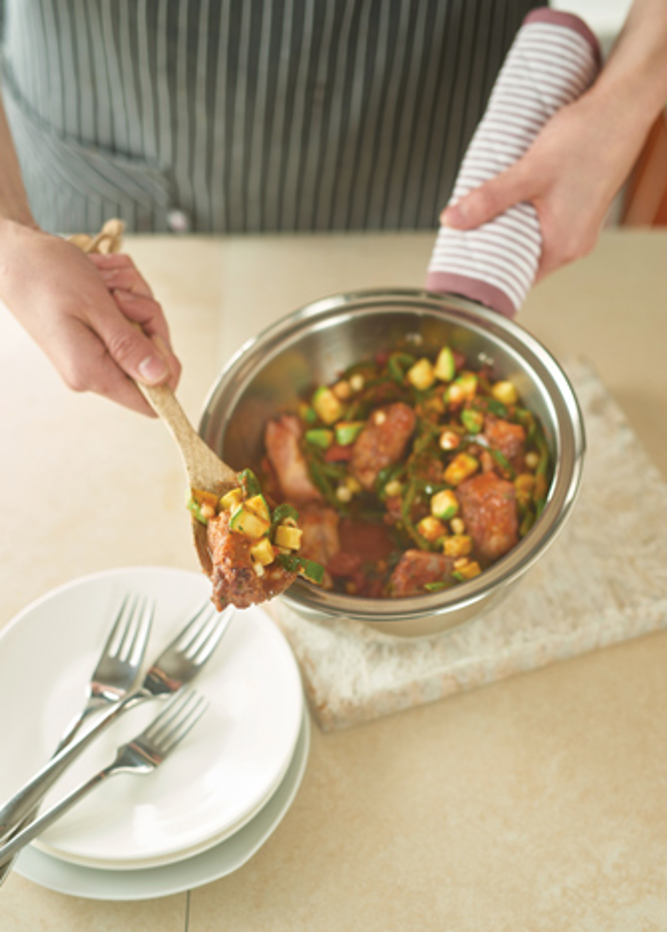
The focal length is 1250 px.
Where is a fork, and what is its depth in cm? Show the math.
Location: (116, 662)
Edge pixels: (56, 753), (148, 600)
Size in pixels = √((148 − 56)² + (753 − 600)²) = 179 px
Actual size ≈ 10.6 cm
Depth = focal length × actual size ÷ size in pixels = 1250 × 10.6 ÷ 179 = 74.0 cm
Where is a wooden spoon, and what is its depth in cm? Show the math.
Location: (174, 415)
Edge pixels: (102, 228), (210, 574)
Size in pixels = √((210 − 102)² + (574 − 228)²) = 362 px
Actual size ≈ 21.0 cm
Depth = focal length × actual size ÷ size in pixels = 1250 × 21.0 ÷ 362 = 72.5 cm
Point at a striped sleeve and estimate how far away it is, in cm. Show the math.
Location: (498, 146)
Edge pixels: (470, 297), (558, 14)
Size in pixels = √((558 − 470)² + (297 − 14)²) = 296 px
Actual size ≈ 20.3 cm
Depth = focal length × actual size ÷ size in pixels = 1250 × 20.3 ÷ 296 = 85.7 cm
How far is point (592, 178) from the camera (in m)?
0.835
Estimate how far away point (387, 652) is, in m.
0.777
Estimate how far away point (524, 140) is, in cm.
85.6
